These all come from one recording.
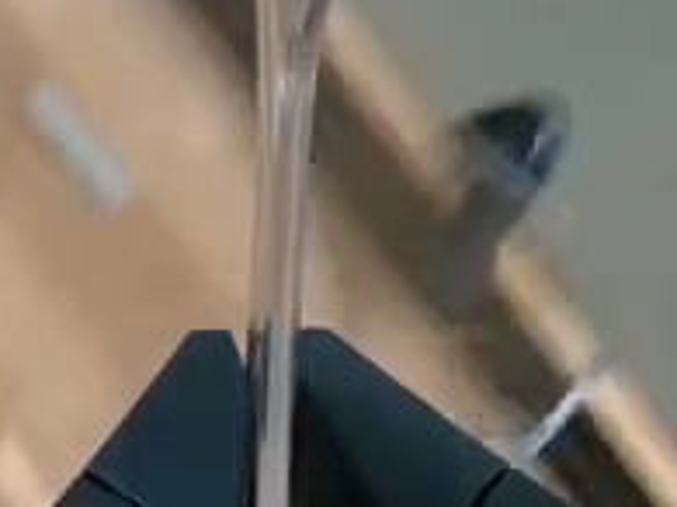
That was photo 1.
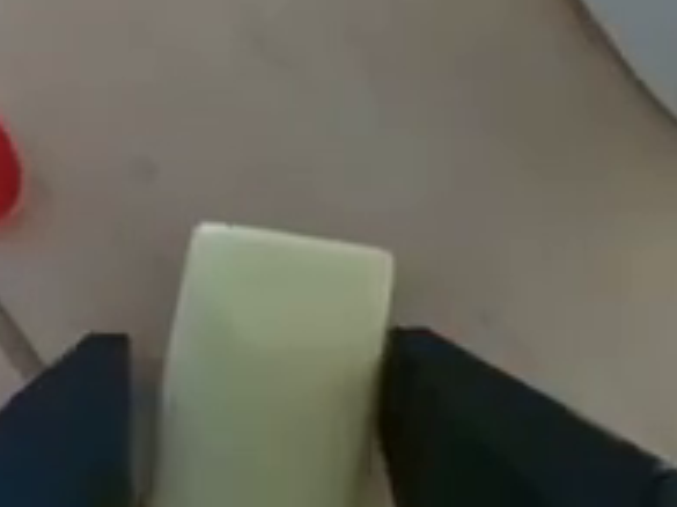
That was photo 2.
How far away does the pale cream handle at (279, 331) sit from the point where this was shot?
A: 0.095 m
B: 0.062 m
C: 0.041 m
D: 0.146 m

A: 0.095 m

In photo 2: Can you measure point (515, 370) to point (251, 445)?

0.026 m

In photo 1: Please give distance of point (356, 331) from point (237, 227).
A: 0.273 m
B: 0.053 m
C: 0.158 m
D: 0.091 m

B: 0.053 m

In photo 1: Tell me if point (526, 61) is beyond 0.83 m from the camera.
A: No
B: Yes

B: Yes

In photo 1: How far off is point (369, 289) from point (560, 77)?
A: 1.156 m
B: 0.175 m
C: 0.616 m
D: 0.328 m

A: 1.156 m

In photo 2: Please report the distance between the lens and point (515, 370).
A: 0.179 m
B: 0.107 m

B: 0.107 m

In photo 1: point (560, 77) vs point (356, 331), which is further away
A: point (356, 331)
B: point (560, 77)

B: point (560, 77)

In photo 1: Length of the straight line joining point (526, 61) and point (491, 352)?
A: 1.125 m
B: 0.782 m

A: 1.125 m

